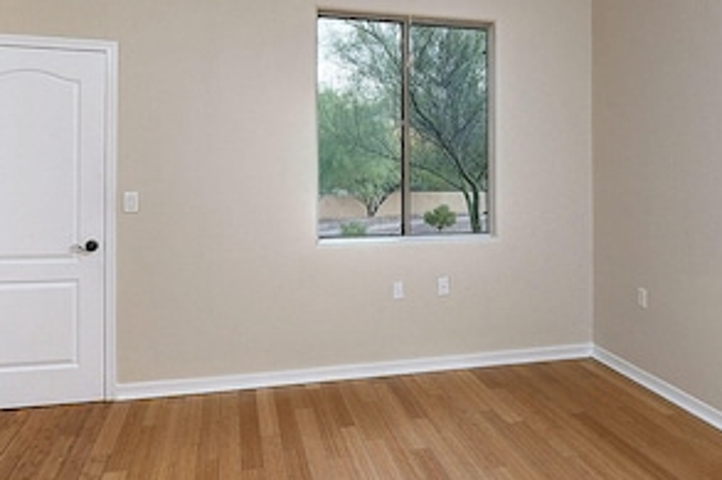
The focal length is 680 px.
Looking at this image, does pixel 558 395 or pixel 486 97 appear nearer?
pixel 558 395

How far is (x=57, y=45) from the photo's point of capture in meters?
4.01

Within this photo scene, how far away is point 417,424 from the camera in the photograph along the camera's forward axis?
11.6 feet

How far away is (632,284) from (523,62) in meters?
1.65

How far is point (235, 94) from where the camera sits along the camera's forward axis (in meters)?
4.18

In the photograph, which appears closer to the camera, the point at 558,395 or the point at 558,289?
the point at 558,395

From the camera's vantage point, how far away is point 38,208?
406cm

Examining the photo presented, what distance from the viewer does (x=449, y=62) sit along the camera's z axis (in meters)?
4.53

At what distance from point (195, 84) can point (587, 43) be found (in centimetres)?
258

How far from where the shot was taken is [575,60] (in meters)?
4.50

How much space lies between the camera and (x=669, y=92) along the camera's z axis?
3.62 meters

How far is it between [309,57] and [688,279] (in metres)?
2.60

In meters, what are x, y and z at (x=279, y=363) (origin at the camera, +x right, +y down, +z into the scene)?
(-0.46, 0.75, 4.31)

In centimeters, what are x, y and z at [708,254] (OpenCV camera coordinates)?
(184, 8, 332)

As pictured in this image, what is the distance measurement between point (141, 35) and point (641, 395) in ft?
11.7

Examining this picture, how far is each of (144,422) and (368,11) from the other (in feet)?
8.94

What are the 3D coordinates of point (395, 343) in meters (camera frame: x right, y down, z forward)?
(0.26, 0.67, 4.43)

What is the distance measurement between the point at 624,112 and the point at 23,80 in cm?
347

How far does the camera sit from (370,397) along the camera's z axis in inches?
158

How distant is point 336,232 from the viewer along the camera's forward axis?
4.46 meters
